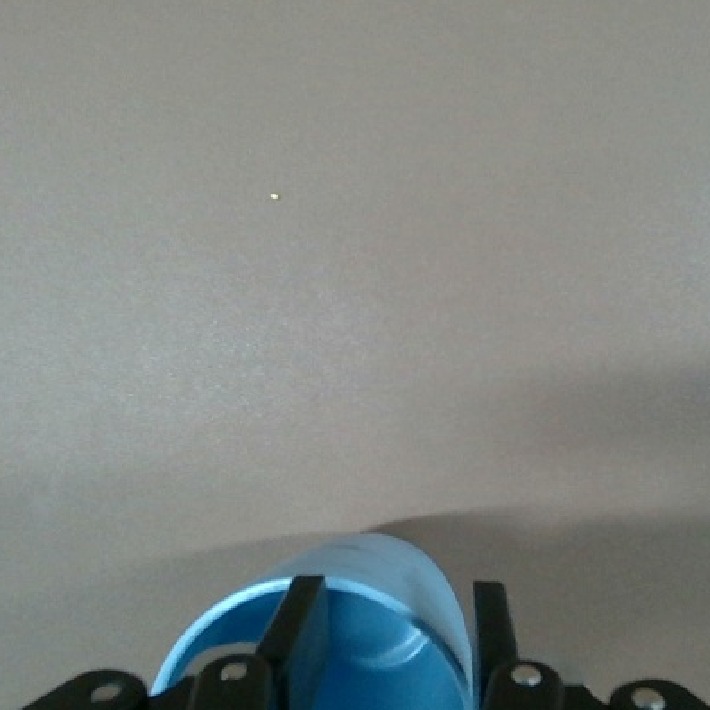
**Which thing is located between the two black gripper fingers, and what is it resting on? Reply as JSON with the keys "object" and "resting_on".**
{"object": "blue cup", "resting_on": "grey surface"}

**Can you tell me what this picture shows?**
A black gripper reaches in from the bottom edge around a blue cup lying on its side on a plain grey surface.

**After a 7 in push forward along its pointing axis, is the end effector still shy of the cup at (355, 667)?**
No

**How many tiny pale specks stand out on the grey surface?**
There is one tiny pale speck on the surface.

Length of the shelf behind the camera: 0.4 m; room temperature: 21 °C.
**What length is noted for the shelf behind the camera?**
0.4 m

